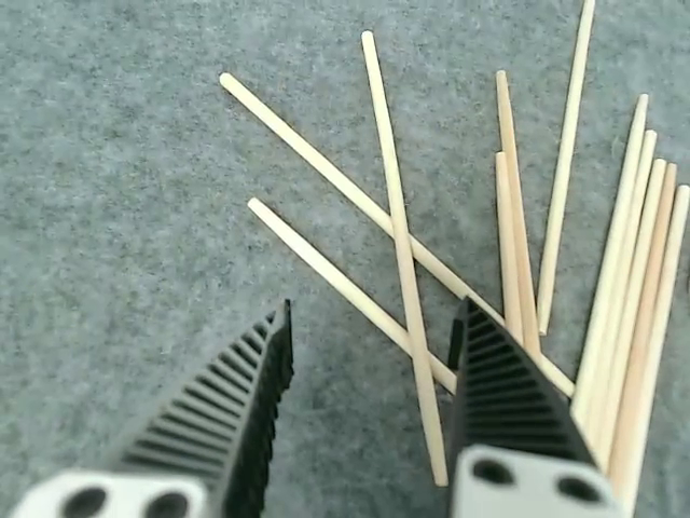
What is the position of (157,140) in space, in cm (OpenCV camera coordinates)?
(-7.3, -4.7, 19.3)

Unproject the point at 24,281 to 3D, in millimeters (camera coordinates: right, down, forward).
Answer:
(-107, 7, 163)

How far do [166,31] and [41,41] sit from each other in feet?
0.167

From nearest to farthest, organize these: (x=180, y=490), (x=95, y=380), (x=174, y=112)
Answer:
(x=180, y=490)
(x=95, y=380)
(x=174, y=112)

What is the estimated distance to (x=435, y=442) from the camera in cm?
15.9

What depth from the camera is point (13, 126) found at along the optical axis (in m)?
0.186

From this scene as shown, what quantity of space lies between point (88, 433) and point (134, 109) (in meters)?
0.123

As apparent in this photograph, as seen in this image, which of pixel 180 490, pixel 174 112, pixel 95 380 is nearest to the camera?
pixel 180 490

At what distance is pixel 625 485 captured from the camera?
0.552 feet

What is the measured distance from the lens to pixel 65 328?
15.9 cm

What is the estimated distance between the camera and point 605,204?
21.7 centimetres

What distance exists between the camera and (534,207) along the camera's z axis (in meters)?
0.211

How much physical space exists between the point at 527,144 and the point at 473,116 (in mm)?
28

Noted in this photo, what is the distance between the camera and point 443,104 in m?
0.224

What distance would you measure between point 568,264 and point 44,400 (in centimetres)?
19.6

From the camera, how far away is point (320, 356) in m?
0.168

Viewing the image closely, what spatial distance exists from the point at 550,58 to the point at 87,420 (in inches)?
10.05

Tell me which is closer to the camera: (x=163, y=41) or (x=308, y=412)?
(x=308, y=412)

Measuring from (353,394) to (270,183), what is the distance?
87 millimetres

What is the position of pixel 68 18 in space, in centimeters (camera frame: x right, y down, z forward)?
(-11.9, -10.4, 21.0)

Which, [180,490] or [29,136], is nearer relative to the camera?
[180,490]

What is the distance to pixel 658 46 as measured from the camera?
26.4cm

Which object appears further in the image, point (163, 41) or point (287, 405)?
point (163, 41)
